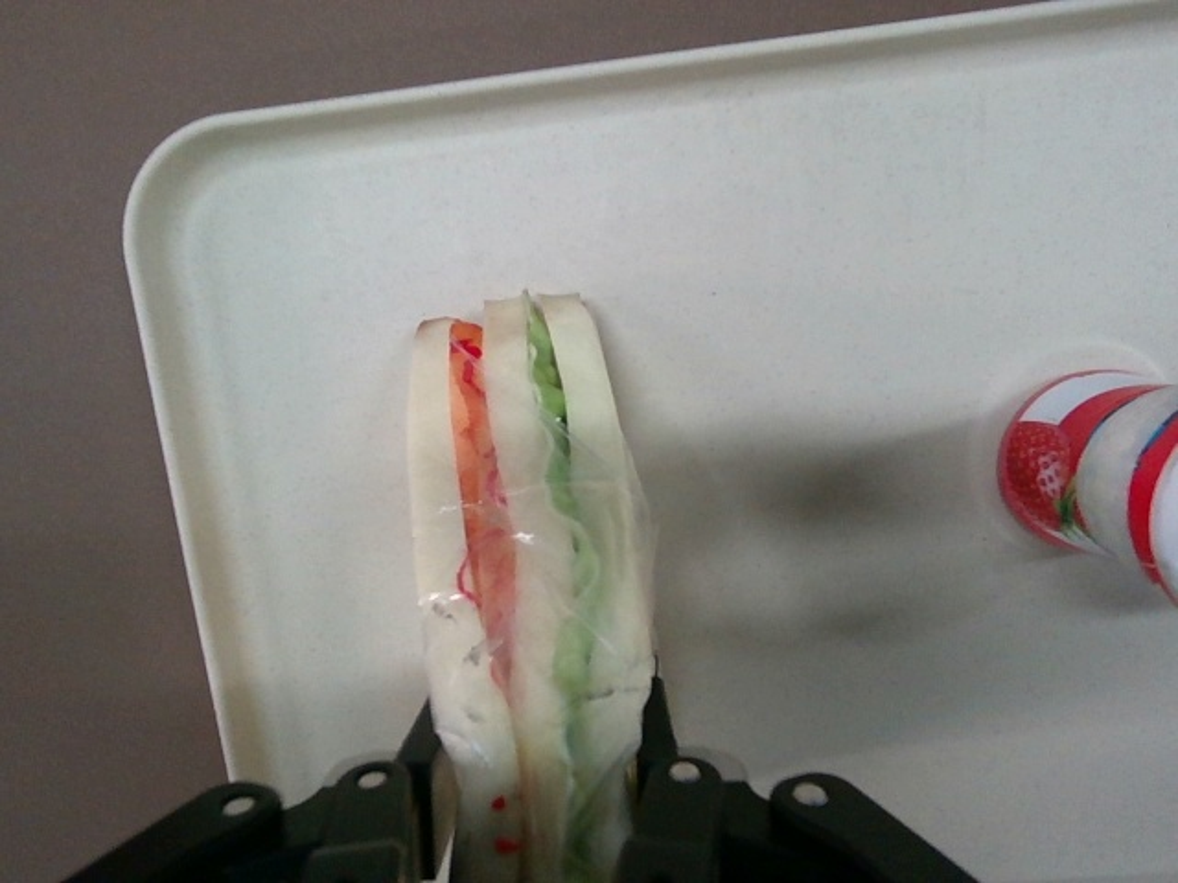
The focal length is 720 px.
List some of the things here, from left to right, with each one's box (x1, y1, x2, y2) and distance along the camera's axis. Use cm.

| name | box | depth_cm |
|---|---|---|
| white tray | [125, 2, 1178, 881] | 19.4 |
| red and white bottle | [998, 370, 1178, 605] | 16.2 |

